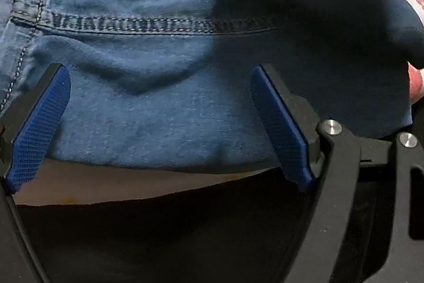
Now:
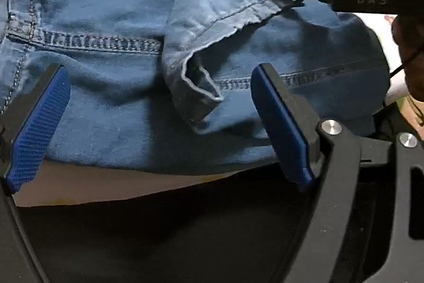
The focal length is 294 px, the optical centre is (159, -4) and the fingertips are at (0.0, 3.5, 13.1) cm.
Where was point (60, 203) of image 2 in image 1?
[72, 202]
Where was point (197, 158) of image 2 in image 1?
[221, 155]
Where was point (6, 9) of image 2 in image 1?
out of view
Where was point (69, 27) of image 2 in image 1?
[81, 8]
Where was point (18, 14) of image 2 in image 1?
out of view
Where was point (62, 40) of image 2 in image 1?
[73, 23]
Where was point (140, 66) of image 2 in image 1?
[162, 50]
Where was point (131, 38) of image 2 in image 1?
[151, 17]
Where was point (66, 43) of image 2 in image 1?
[77, 26]
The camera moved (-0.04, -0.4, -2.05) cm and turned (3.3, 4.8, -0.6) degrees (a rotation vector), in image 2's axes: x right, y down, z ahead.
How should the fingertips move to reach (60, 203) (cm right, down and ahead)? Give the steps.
In image 1: (72, 202)
Lens distortion: too large to triangulate
Depth by eye ≈ 13.6 cm
Right of the camera ≈ -5.9 cm
Down from the camera ≈ 12.3 cm
From the fingertips = (right, down, depth) - fingertips = (-5.9, 12.3, 13.6) - (0.0, 3.5, 13.1) = (-5.9, 8.8, 0.5) cm
Would the fingertips close on that exact spot? no
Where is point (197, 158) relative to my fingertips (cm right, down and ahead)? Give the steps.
In image 1: (221, 155)
Lens distortion: noticeable, but triangulation still works here
Without the rotation = (221, 155) rotated by (-3.3, -4.8, 0.6) degrees = (196, 176)
Disparity in y = 176 - 158 = 18 px
Pixels from centre = 176 - (-4) = 180 px
Depth = (focal length · move down - pixels from centre · move ahead) / disparity = (294 · (-0.4) - 180 · (-2.05)) / 18 = (-117.6 - (-369)) / 18 = 251.4 / 18 = 14.0 cm
Right of the camera ≈ 2.0 cm
Down from the camera ≈ 8.7 cm
From the fingertips = (right, down, depth) - fingertips = (2.0, 8.7, 14.0) - (0.0, 3.5, 13.1) = (2.0, 5.2, 0.9) cm
Would the fingertips close on that exact spot? no
